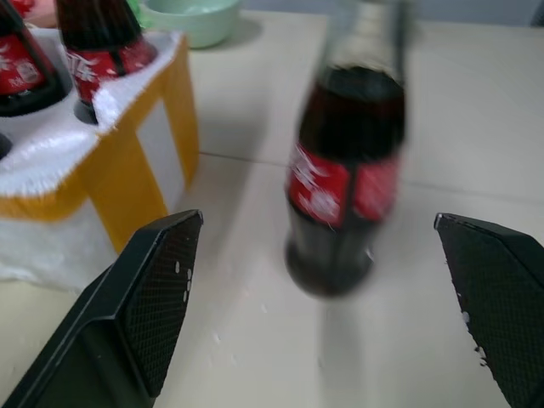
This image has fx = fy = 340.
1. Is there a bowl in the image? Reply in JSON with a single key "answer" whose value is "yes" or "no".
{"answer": "yes"}
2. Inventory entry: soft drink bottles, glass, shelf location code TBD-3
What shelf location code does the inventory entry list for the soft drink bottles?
The shelf location code listed is TBD-3.
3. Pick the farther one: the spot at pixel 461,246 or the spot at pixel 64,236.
the spot at pixel 64,236
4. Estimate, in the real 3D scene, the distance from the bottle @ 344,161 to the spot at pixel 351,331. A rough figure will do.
approximately 0.12 metres
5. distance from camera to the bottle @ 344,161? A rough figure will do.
approximately 0.14 metres
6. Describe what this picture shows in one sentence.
Black gripper fingers reach toward a dark bottle with a red label on a pale tabletop, beside a white and yellow holder with more such bottles and a light green bowl behind it.
